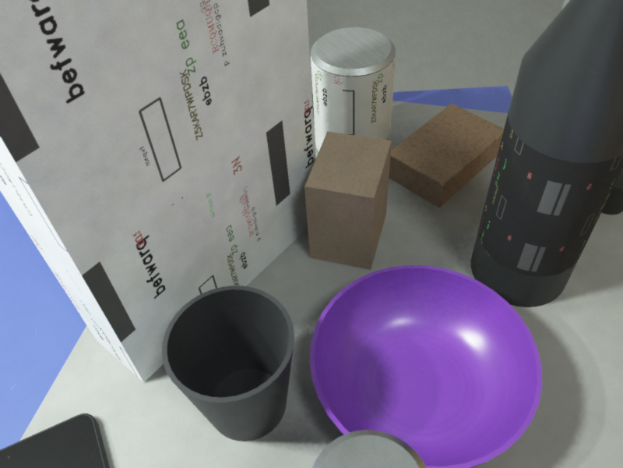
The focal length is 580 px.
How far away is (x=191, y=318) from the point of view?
14.42 inches

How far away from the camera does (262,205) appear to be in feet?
1.432

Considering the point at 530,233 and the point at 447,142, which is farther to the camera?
the point at 447,142

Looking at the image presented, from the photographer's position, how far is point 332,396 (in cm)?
38.4

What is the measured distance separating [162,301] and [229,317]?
0.161 feet

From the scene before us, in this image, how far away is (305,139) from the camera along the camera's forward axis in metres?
0.441

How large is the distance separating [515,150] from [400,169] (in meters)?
0.175

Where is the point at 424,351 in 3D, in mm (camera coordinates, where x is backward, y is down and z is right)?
(-423, 86, 83)

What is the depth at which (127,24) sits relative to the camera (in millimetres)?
272

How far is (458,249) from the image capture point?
1.603 ft

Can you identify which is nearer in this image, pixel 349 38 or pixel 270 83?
pixel 270 83

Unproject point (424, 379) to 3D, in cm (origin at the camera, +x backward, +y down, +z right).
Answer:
(-40.9, 10.3, 8.0)

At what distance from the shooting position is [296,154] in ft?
1.446

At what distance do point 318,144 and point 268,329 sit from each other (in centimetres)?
23.9

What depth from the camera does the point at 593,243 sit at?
0.486 meters

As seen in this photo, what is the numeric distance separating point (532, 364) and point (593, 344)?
0.081 m

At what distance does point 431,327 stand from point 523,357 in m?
0.071

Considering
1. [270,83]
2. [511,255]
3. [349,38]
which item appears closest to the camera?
[270,83]

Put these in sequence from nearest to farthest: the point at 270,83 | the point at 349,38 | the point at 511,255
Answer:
the point at 270,83, the point at 511,255, the point at 349,38

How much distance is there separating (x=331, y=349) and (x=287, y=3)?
23.1 cm

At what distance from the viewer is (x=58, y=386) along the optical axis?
1.391ft

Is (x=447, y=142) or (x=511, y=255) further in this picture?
(x=447, y=142)

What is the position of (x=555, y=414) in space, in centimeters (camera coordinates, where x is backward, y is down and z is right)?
(-39.2, 12.2, 16.6)
